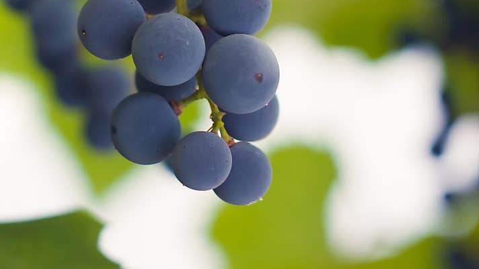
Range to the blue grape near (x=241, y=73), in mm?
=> 270
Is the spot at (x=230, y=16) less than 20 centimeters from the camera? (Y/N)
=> N
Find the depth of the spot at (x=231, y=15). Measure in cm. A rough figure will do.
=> 28
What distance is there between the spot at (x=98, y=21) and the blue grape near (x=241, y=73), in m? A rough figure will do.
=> 0.03
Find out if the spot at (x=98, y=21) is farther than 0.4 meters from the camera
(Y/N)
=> N
